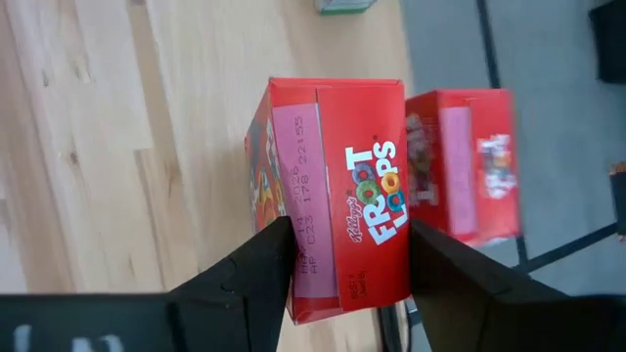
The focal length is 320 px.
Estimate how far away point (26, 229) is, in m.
0.295
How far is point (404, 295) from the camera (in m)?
0.094
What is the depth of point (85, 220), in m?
0.312
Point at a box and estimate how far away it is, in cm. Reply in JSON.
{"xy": [327, 136], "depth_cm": 9.2}
